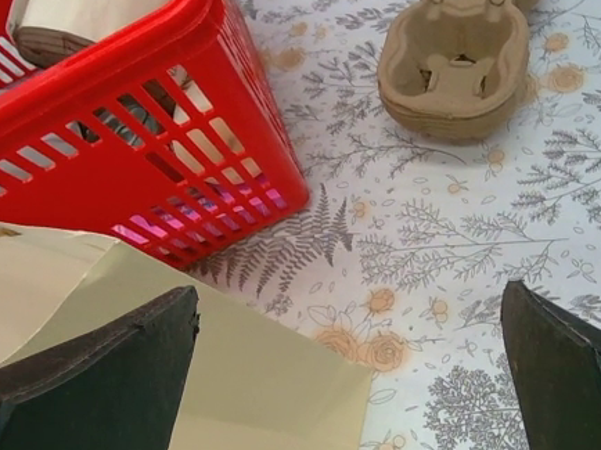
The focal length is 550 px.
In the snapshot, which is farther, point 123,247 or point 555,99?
point 555,99

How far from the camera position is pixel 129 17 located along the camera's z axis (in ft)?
1.208

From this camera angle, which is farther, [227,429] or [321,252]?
[321,252]

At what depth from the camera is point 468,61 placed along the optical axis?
0.427 metres

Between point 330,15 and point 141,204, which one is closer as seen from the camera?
point 141,204

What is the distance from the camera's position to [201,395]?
238 mm

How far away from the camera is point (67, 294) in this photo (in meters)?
0.163

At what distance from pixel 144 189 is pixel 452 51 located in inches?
10.29

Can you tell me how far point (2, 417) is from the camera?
0.071 m

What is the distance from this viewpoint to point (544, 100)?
0.424m

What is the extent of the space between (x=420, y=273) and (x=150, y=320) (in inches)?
12.31

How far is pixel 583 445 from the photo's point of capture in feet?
0.303

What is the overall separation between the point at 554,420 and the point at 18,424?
0.095 meters

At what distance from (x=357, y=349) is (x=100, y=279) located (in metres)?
0.267

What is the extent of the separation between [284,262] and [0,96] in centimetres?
24.5

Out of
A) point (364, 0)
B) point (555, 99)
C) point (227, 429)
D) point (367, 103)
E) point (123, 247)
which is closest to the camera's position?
point (123, 247)

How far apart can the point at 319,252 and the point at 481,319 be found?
0.140 m

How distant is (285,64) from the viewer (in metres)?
0.547

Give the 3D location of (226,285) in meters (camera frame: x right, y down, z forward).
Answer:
(-0.062, 0.052, 0.468)

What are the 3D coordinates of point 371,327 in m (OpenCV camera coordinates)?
(0.054, 0.077, 0.404)

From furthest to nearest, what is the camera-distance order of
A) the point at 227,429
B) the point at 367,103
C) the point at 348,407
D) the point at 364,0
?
the point at 364,0
the point at 367,103
the point at 348,407
the point at 227,429

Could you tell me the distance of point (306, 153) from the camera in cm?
49.3

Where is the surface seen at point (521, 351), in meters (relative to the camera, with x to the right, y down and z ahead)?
(0.054, 0.031, 0.129)
